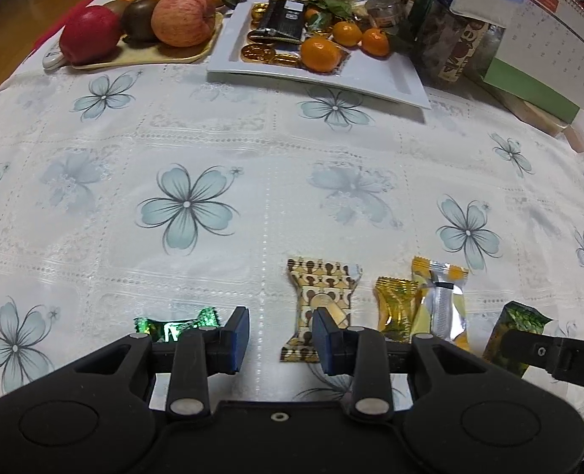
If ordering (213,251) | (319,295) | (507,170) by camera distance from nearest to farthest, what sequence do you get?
1. (319,295)
2. (213,251)
3. (507,170)

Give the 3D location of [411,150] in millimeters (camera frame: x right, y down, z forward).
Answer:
(124, -90, 301)

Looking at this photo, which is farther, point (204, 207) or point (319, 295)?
point (204, 207)

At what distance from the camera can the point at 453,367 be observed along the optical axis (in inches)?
3.14

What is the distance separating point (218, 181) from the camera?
0.25 metres

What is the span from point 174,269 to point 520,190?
0.39 m

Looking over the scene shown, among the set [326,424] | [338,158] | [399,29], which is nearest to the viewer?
[326,424]

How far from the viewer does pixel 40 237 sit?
0.20 meters

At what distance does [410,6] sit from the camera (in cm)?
40.6

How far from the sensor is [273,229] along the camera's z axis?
23.8cm

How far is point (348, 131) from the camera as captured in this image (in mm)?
295

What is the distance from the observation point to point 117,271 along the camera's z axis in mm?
204

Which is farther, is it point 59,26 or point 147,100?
point 59,26

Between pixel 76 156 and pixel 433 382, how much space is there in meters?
0.32

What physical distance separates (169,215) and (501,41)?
46.6cm

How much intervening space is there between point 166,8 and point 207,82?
0.366 feet

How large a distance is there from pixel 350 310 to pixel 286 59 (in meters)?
0.27

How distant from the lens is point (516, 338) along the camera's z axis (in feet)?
0.47

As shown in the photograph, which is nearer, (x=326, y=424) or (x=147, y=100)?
(x=326, y=424)

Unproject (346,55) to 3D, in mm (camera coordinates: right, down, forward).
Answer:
(71, -229, 346)

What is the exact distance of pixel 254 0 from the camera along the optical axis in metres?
0.39

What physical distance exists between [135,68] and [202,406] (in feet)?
1.22

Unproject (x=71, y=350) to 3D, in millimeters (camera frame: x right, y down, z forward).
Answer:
(-156, 81, 172)
